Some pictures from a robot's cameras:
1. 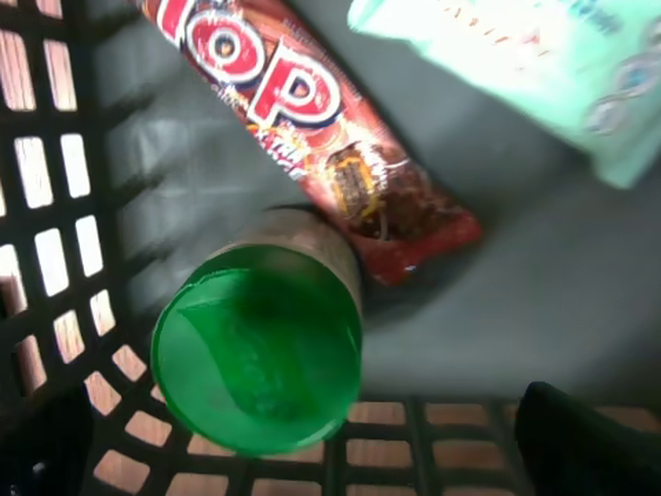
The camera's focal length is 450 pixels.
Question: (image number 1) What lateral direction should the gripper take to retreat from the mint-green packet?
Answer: left

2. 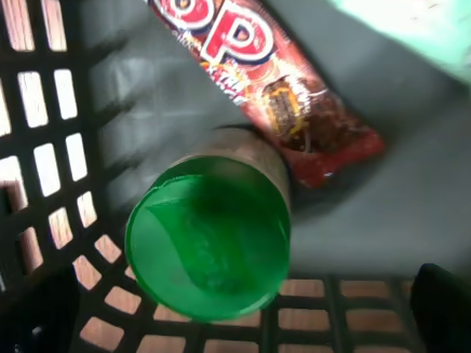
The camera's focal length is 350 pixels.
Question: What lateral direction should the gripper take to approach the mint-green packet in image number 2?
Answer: right

